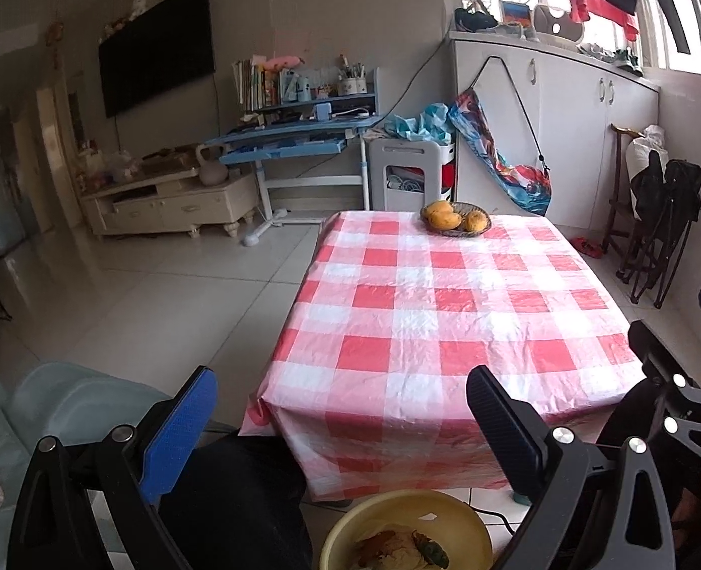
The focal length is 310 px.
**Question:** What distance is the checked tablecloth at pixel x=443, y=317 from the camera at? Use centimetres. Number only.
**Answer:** 39.2

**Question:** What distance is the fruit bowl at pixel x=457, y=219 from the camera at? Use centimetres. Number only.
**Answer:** 58.0

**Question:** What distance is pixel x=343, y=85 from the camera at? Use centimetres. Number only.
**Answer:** 133.2

